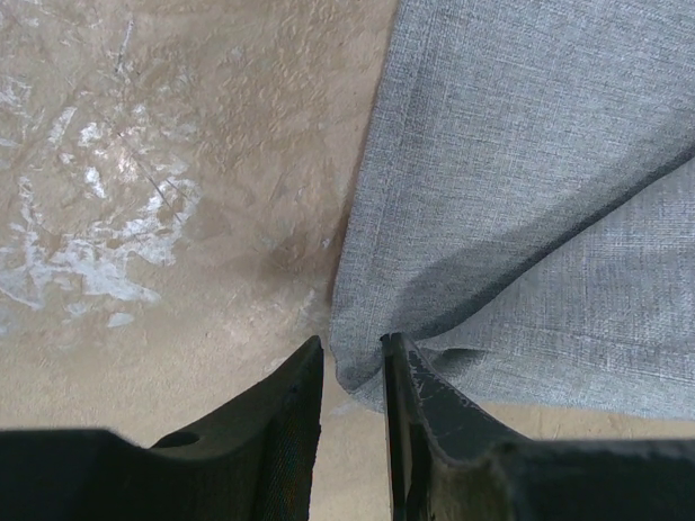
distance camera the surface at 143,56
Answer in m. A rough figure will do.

That's 0.14 m.

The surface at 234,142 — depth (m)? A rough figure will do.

Maybe 0.15 m.

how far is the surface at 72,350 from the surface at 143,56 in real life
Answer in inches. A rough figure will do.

Roughly 4 in.

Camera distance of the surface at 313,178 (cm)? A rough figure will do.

Roughly 16 cm.

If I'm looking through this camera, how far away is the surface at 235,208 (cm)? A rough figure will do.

Somewhere near 16 cm.

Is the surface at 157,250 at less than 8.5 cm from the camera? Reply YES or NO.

NO

